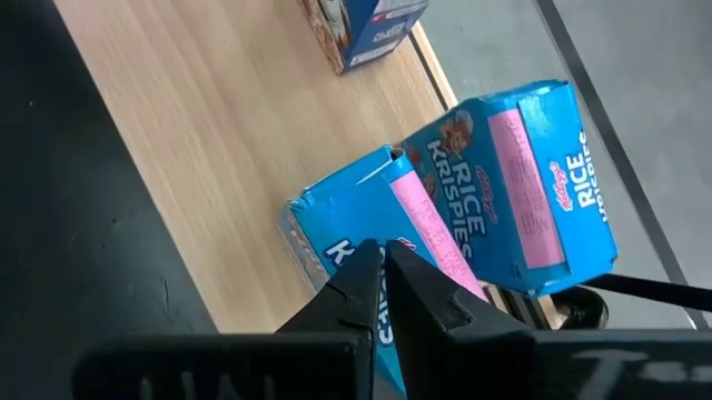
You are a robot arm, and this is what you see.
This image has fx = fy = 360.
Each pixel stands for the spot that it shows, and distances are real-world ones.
distance from point (536, 96) to point (644, 160) - 64in
which farther point (76, 176) or point (650, 190) - point (650, 190)
point (504, 65) camera distance - 50in
